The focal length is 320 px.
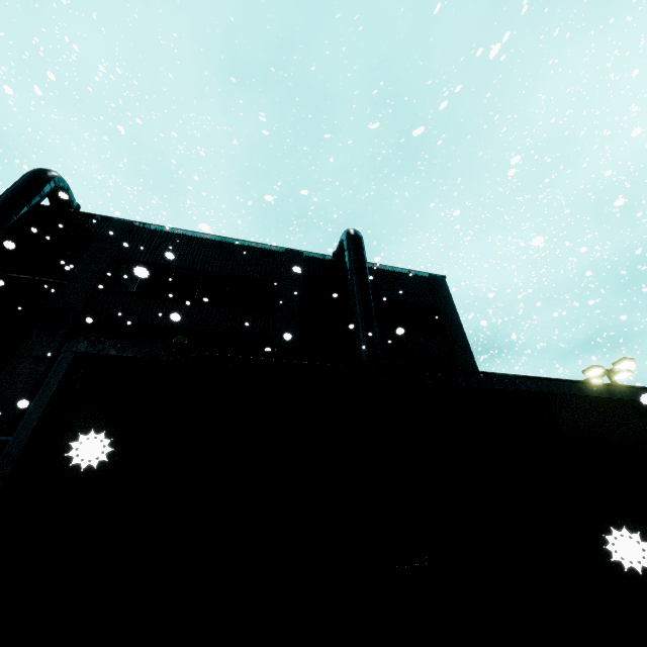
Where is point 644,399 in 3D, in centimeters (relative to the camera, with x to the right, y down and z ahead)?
(410, 97, 413)

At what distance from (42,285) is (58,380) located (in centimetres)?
1218

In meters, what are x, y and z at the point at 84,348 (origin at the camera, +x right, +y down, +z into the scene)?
(-2.43, 0.25, 3.29)

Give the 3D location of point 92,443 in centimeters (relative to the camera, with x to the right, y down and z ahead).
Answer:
(-93, 48, 130)

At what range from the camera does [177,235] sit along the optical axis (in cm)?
1541

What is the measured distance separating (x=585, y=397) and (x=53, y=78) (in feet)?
35.6

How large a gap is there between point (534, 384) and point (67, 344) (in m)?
5.45

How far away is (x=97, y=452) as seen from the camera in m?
1.30

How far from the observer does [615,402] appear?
4.28m

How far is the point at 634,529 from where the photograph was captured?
326 centimetres

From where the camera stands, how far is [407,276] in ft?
57.7

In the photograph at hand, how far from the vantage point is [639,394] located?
4.44m

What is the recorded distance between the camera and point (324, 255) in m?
16.7

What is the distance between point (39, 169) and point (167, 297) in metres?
7.51

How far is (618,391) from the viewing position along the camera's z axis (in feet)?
14.4

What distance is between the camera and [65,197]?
6.93 m
